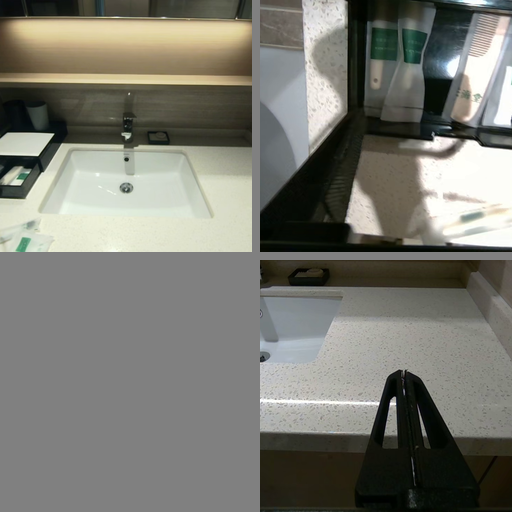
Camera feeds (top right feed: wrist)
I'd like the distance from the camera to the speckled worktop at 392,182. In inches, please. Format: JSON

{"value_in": 11.1}

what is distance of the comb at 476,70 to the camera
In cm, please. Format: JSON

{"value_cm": 21.1}

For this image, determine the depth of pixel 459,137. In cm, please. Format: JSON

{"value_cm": 20.8}

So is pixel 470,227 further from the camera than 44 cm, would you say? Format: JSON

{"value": false}

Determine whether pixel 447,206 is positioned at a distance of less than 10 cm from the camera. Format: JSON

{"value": false}

